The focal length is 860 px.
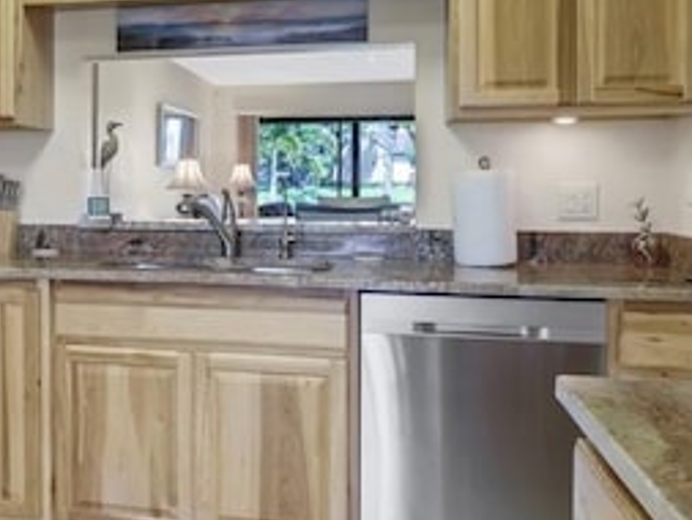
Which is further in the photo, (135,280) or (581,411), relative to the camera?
(135,280)

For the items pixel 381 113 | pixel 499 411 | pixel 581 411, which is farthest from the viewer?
pixel 381 113

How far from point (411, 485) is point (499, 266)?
31.0 inches

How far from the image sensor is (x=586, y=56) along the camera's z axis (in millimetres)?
2743

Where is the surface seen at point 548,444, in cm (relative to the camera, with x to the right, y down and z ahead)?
(51, 49, 251)

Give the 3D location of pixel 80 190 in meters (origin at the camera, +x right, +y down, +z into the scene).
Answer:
(-1.02, -0.27, 3.18)

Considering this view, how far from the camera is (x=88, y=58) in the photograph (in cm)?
314

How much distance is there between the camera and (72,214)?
317cm

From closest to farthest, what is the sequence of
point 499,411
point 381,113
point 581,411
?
1. point 581,411
2. point 499,411
3. point 381,113

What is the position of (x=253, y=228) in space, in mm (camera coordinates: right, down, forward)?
(-348, -115, 3130)

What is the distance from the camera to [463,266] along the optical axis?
294 centimetres

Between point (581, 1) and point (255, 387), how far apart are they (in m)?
1.49

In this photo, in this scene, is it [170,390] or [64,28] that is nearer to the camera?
[170,390]

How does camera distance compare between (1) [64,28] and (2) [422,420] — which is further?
(1) [64,28]

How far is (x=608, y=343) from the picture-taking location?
8.12 feet

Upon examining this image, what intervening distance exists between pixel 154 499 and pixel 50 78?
1617mm

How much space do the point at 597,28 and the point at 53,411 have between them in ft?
6.60

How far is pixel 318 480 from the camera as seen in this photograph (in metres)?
2.57

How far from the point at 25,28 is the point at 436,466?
1.99 meters

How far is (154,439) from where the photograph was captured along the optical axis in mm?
2605

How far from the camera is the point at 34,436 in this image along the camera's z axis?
8.58 feet

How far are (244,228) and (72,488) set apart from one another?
1.09m

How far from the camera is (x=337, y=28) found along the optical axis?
3.09 meters
